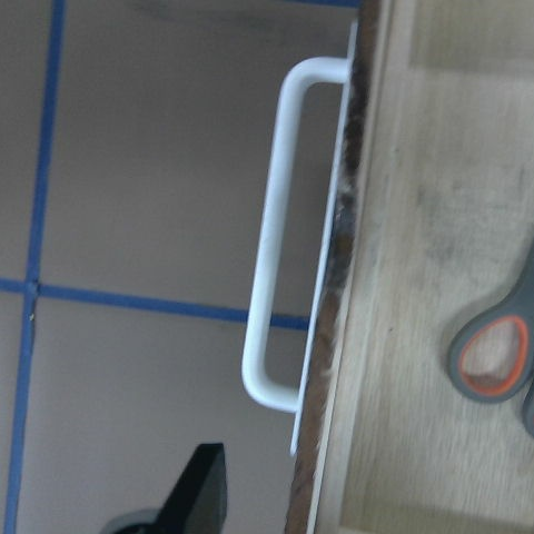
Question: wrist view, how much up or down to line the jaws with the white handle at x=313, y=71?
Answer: That's 140mm up, gripper frame.

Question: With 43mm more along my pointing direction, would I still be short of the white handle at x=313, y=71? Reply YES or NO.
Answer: YES

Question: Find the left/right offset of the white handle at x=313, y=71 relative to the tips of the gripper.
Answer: Looks like 25mm left.

